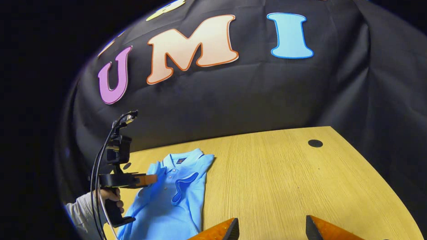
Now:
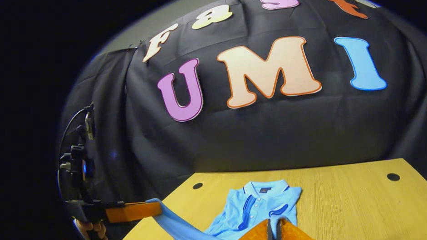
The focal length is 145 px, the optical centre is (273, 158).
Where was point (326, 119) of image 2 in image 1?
[240, 86]
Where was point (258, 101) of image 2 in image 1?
[174, 75]
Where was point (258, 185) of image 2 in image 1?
[176, 157]
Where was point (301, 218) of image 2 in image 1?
[209, 186]
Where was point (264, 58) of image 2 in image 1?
[188, 36]
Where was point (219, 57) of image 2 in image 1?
[150, 41]
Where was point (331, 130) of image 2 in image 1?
[245, 98]
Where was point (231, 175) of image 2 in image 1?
[156, 152]
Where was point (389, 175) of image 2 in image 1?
[310, 141]
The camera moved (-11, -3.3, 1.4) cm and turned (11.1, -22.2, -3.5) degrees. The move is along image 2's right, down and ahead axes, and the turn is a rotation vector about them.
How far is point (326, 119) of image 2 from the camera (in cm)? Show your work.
Same point in image 1: (240, 86)
Lens distortion: too large to triangulate
Depth by eye ≈ 49.6 cm
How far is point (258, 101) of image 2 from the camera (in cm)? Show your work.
Same point in image 1: (174, 75)
Lens distortion: too large to triangulate
Depth by eye ≈ 50.4 cm
